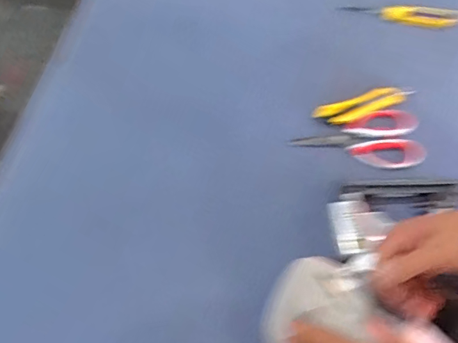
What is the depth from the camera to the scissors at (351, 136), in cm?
70.9
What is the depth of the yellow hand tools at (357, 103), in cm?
73.1
